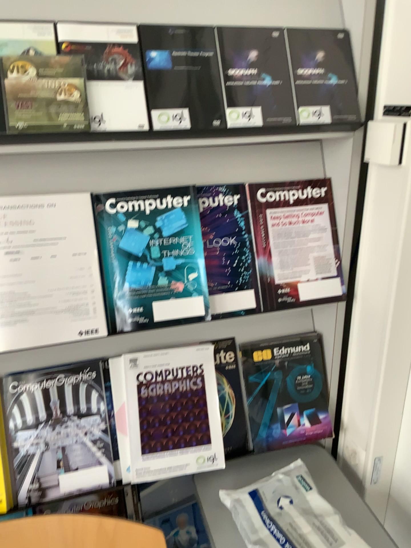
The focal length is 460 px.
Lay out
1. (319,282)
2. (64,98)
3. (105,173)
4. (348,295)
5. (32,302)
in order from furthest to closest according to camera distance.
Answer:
(348,295)
(319,282)
(105,173)
(32,302)
(64,98)

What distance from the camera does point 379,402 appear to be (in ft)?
3.32

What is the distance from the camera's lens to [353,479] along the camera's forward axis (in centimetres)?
111

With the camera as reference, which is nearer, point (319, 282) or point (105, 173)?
point (105, 173)

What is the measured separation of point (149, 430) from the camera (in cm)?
102

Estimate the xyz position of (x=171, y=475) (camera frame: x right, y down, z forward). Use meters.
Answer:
(-0.08, 0.47, 1.03)

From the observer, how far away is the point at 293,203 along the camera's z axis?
99 centimetres

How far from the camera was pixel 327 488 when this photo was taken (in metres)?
1.03

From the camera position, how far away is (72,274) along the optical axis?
0.85m

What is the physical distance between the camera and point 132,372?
102 cm

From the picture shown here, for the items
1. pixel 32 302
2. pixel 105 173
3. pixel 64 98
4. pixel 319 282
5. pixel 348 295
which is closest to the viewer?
pixel 64 98

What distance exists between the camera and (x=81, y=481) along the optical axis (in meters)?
0.99

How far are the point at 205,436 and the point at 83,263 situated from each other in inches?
19.3

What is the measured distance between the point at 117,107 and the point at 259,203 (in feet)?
1.17

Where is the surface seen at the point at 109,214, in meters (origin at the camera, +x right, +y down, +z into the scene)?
(-0.19, -0.11, 0.89)

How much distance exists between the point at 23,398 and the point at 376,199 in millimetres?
840

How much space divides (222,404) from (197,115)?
662mm

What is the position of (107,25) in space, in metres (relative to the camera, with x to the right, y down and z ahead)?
(-0.17, -0.42, 0.78)

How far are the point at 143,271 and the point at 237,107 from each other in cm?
36

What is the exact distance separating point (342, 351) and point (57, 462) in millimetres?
732

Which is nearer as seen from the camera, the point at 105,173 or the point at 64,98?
the point at 64,98

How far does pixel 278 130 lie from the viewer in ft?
2.85

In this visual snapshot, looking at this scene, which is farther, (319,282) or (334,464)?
(334,464)
